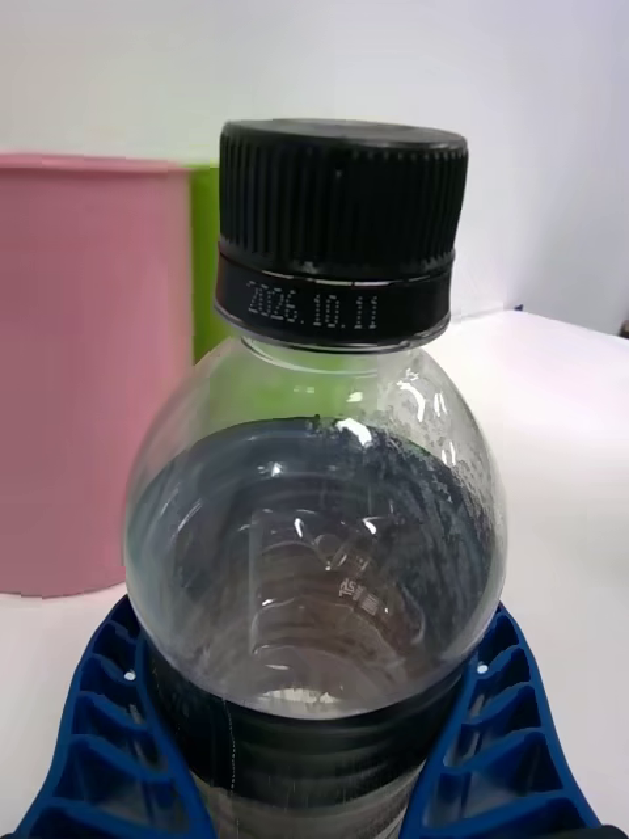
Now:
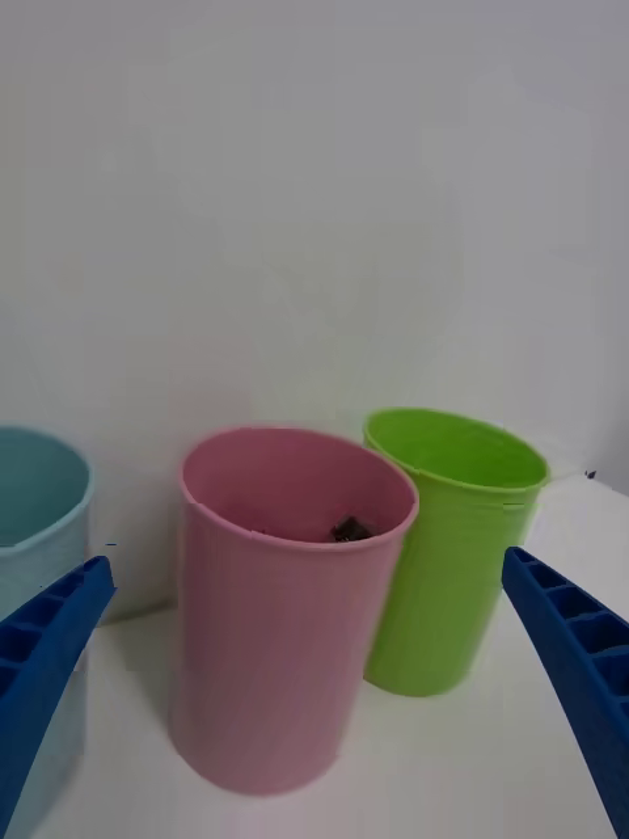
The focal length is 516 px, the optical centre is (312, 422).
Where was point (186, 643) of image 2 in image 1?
out of view
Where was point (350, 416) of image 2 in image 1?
hidden
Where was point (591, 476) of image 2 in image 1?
[518, 309]
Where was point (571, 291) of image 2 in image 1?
[456, 51]
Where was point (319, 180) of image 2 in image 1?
out of view
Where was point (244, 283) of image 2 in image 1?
out of view
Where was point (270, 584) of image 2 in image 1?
out of view
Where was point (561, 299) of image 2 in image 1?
[444, 61]
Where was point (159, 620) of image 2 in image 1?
out of view
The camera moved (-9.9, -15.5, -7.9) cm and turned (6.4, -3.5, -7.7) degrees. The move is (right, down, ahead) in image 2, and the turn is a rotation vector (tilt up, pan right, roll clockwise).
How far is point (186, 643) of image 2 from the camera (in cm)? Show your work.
Match in image 1: out of view, so can't triangulate
Estimated depth ≈ 34.4 cm
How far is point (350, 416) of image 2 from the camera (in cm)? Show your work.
Match in image 1: hidden, so can't triangulate
Estimated depth ≈ 55.6 cm
